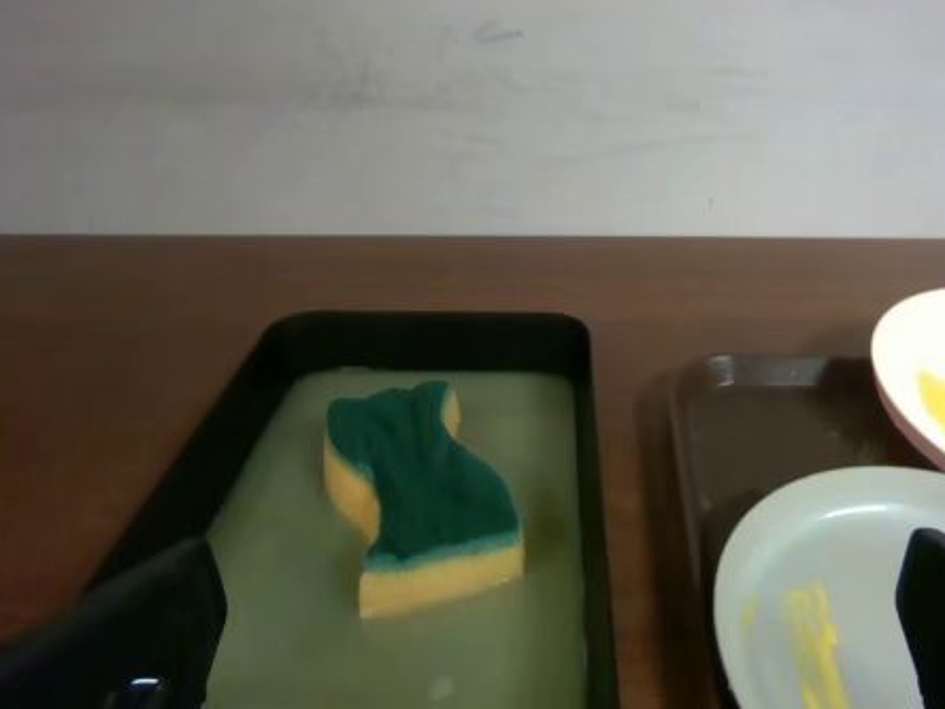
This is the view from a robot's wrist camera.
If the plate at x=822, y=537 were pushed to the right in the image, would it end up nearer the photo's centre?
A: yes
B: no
B
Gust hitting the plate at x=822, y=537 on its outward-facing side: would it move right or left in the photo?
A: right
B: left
B
